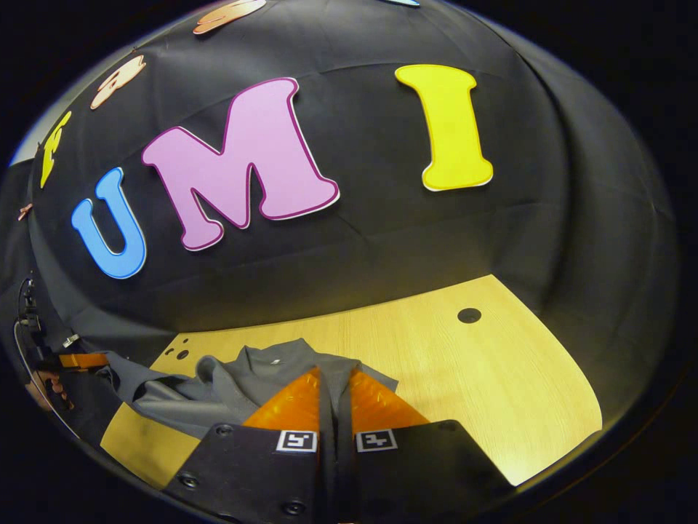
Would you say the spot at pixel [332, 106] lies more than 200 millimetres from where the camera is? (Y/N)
Y
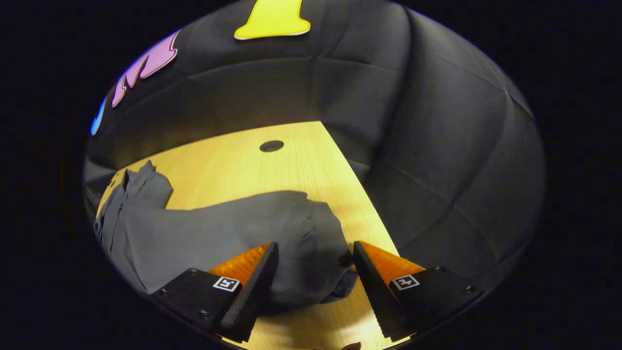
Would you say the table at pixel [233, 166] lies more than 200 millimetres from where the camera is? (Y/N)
Y
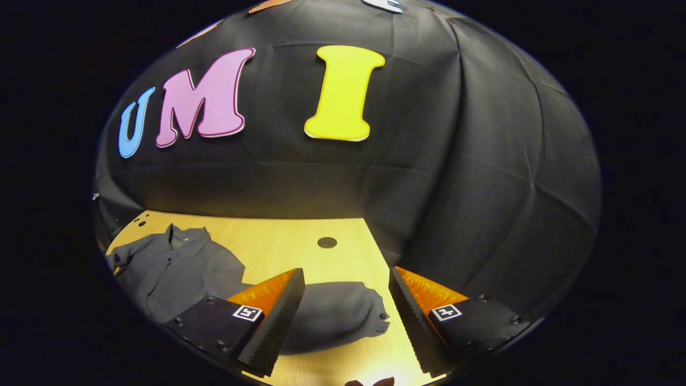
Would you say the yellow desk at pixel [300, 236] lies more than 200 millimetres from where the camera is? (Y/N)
Y
